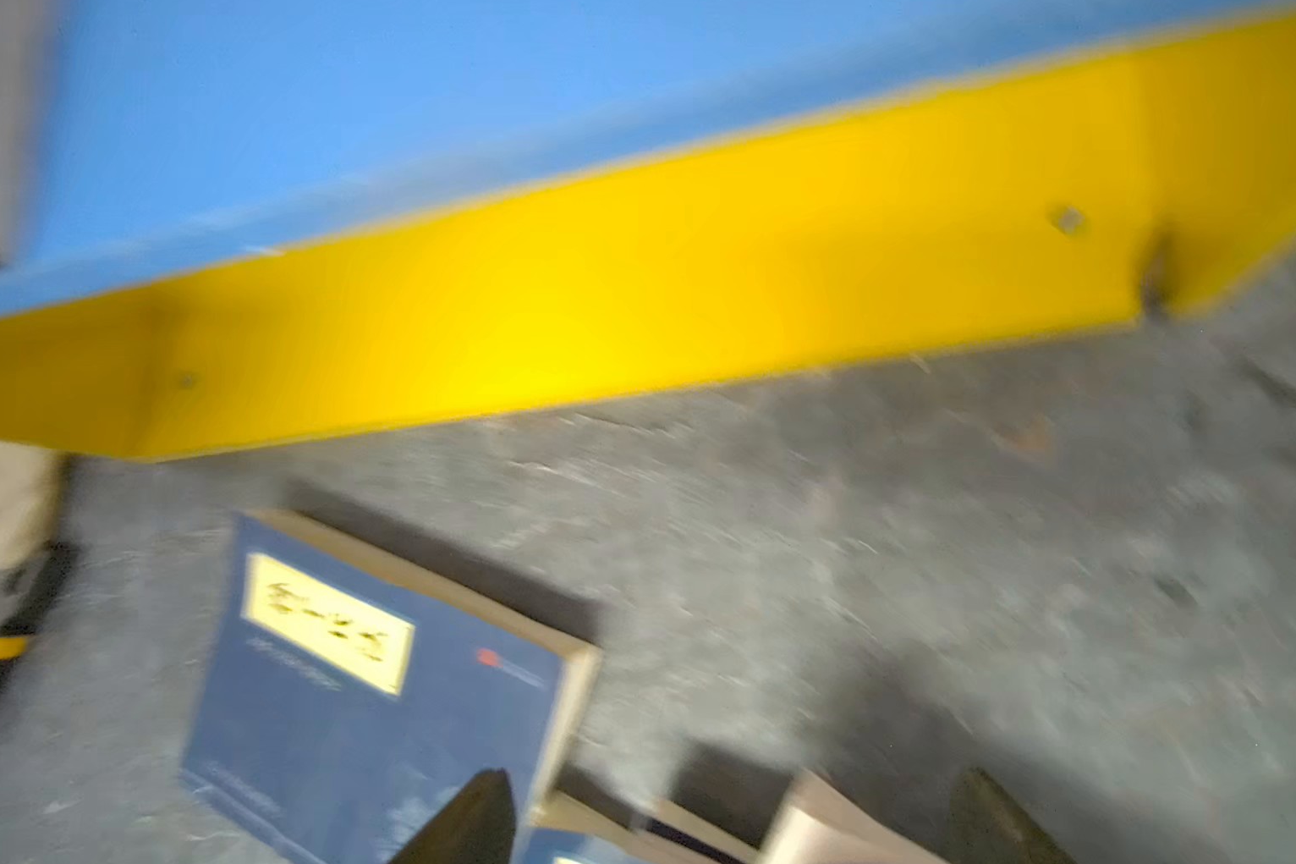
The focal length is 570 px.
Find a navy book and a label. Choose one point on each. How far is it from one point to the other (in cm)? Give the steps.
Navy book: at (384, 684), depth ≈ 24.1 cm
Label: at (339, 628), depth ≈ 24.9 cm
Gap in the image plane ≈ 3.2 cm
Depth gap = 24.9 - 24.1 = 0.8 cm
Total distance = √(gap in the image plane² + depth gap²) = √(3.2² + 0.8²) = 3.3 cm
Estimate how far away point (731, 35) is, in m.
0.100
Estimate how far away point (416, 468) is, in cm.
27.3
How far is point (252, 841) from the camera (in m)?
0.267
